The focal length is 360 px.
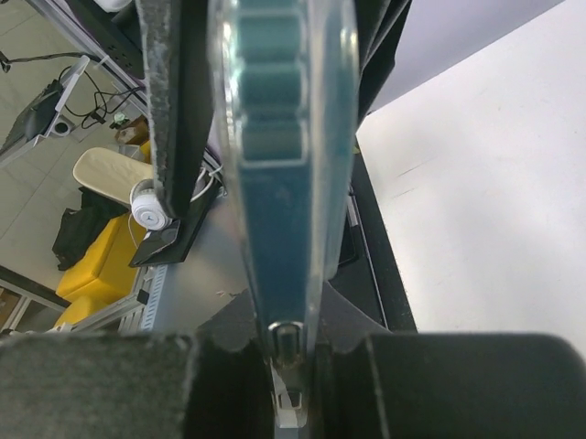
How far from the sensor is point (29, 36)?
1722 millimetres

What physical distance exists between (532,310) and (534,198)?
0.142m

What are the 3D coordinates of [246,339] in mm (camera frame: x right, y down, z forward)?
(-9, 23, 71)

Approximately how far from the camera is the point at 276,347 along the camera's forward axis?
0.258 feet

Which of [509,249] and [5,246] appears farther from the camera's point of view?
[5,246]

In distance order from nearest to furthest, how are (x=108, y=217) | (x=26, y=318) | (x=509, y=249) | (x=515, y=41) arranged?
1. (x=509, y=249)
2. (x=515, y=41)
3. (x=26, y=318)
4. (x=108, y=217)

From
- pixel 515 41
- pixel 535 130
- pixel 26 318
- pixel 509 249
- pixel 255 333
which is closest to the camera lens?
pixel 255 333

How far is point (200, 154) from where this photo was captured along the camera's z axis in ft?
0.326

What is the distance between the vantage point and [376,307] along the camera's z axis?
0.448m

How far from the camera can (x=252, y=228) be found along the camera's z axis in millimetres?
59

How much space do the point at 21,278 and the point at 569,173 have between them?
6.188ft

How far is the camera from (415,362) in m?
0.032

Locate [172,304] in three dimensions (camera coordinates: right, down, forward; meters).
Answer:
(-0.242, 0.159, 0.709)

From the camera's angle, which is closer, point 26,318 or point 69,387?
point 69,387

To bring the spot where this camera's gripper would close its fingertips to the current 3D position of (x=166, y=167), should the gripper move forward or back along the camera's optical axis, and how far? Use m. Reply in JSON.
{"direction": "back", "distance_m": 0.063}

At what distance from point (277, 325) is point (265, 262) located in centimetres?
1.7

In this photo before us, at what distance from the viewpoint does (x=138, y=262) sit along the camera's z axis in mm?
750

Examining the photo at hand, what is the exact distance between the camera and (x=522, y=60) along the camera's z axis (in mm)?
564

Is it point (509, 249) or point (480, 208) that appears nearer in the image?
point (509, 249)

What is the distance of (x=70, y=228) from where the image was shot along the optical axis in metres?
1.721

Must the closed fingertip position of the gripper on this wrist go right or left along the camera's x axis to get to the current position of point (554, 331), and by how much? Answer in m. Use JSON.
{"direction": "right", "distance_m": 0.244}

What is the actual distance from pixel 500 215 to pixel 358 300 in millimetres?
203

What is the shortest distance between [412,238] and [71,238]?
172.8cm

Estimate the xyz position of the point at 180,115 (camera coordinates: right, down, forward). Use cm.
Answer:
(-2.7, -2.6, 8.3)

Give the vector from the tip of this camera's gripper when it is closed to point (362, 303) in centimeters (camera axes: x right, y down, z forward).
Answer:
(9.0, 8.5, 31.4)

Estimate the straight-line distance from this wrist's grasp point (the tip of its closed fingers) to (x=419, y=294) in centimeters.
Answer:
32.6

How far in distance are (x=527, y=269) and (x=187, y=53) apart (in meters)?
0.410
